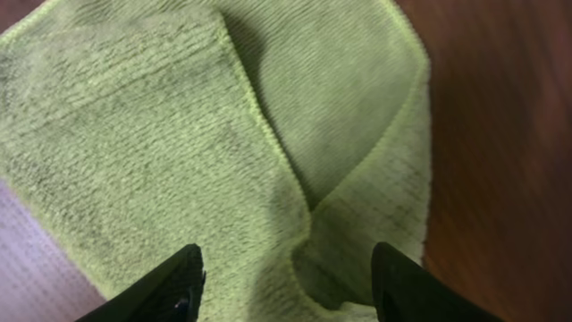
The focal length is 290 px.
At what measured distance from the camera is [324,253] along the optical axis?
0.137 meters

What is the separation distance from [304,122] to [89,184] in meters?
0.105

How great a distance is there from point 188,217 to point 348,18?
12.5 centimetres

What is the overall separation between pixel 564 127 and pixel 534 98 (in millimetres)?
26

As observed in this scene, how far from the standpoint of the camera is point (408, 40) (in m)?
0.144

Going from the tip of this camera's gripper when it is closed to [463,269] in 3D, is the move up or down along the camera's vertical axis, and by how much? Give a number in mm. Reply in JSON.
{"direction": "down", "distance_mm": 28}

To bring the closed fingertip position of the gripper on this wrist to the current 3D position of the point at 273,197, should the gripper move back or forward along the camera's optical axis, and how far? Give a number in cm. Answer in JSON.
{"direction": "forward", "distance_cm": 5.2}

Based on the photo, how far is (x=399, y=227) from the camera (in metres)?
0.133

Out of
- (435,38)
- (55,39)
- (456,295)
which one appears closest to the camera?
(456,295)

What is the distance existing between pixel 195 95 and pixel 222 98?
0.013m

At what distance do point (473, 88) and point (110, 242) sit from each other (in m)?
0.200

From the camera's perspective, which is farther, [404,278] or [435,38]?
[435,38]

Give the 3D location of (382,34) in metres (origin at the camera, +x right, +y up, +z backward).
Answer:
(0.049, 0.062, -0.142)

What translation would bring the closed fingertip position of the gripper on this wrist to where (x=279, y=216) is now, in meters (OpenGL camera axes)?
(-0.002, 0.007, -0.051)

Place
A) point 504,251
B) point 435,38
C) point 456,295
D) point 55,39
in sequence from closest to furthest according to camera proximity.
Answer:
point 456,295 → point 55,39 → point 435,38 → point 504,251

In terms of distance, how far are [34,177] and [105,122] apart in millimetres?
42

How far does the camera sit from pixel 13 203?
5.35 inches

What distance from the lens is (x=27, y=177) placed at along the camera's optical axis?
130mm

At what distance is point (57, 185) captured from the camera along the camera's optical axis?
0.132 meters

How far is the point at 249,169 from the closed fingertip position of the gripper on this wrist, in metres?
0.060

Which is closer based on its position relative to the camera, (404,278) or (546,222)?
(404,278)

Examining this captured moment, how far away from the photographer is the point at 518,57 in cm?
15.2

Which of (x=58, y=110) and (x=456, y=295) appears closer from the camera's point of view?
(x=456, y=295)

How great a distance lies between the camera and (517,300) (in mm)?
172

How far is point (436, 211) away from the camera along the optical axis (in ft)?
0.519

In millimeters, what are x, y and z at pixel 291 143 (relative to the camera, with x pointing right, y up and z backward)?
(4, 8, -146)

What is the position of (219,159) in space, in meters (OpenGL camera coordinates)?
(-0.031, 0.000, -0.142)
